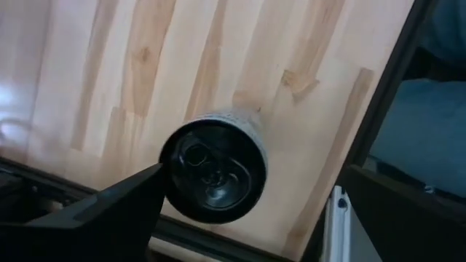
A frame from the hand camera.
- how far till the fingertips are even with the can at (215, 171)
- About 0.7 cm
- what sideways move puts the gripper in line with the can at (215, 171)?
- 2.0 cm to the left
